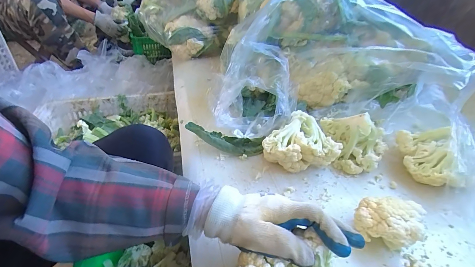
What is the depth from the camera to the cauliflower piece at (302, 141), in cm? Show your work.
Opposite edges: (291, 113), (337, 157)
Real span across the line of sight ≈ 12.5 cm
Span in pixels = √((337 - 291)² + (157 - 113)²) = 64 px
Focal length ≈ 250 px
Depth = focal length · real span / span in pixels = 250 · 12.5 / 64 = 48.8 cm
